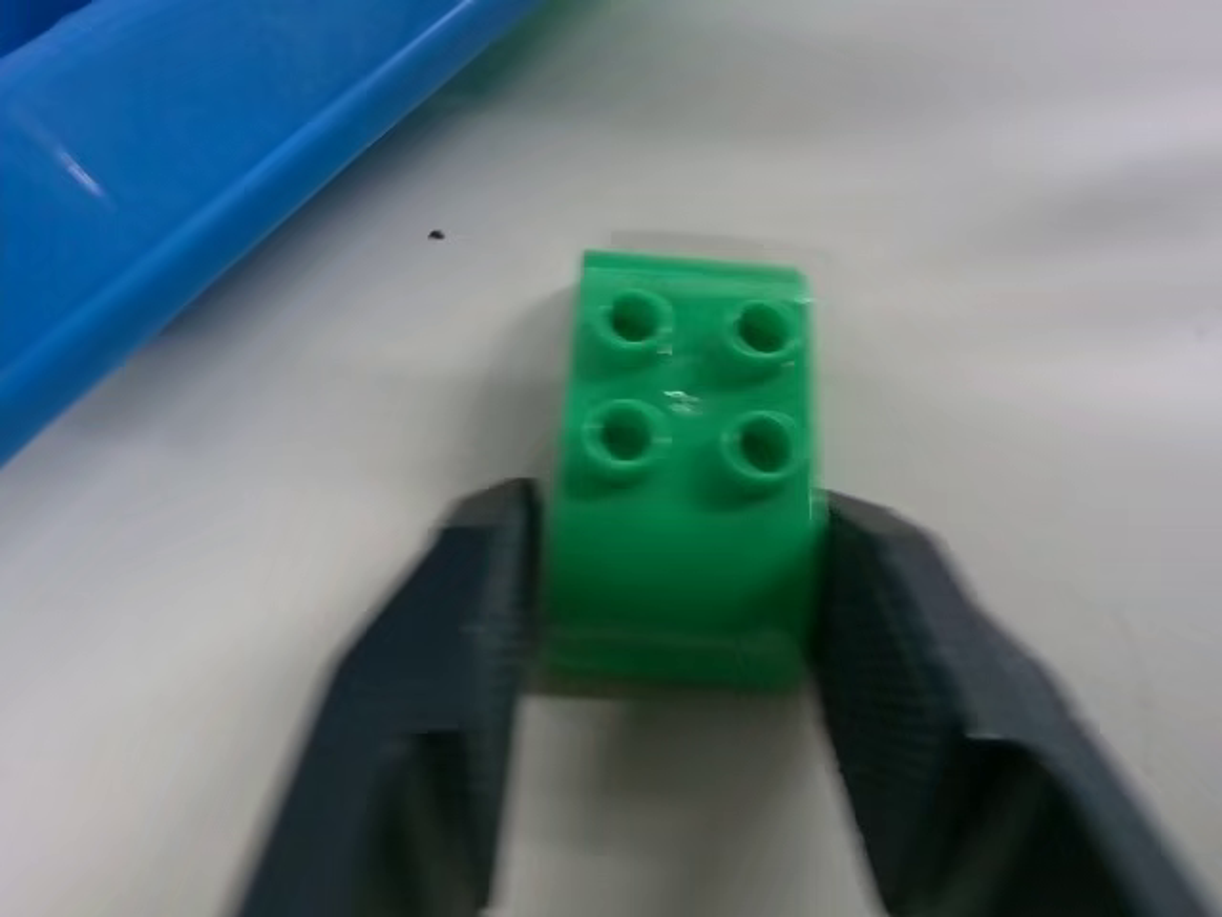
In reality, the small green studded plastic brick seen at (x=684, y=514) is 3.0 centimeters wide.
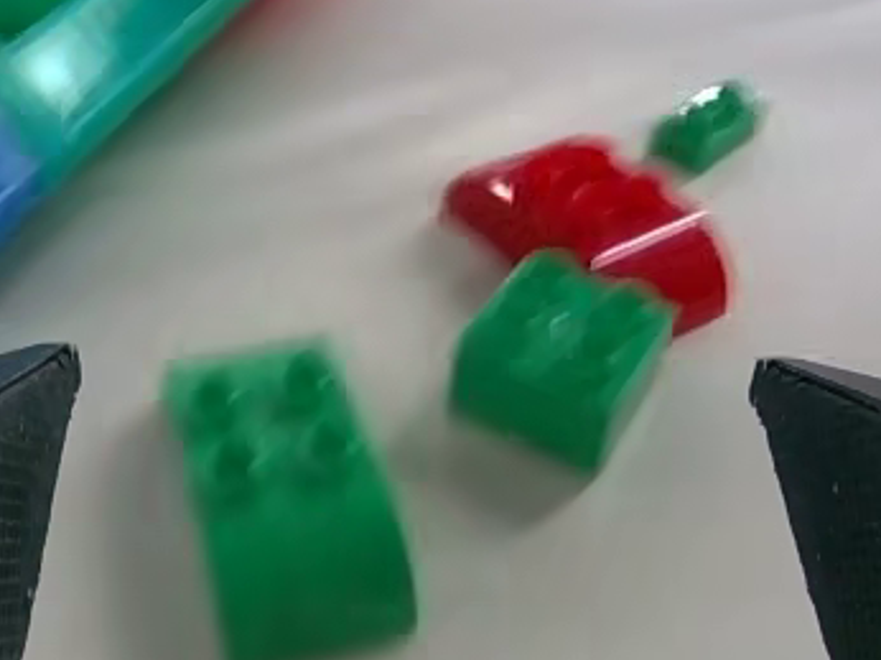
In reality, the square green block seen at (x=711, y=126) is 1.7 centimeters wide.
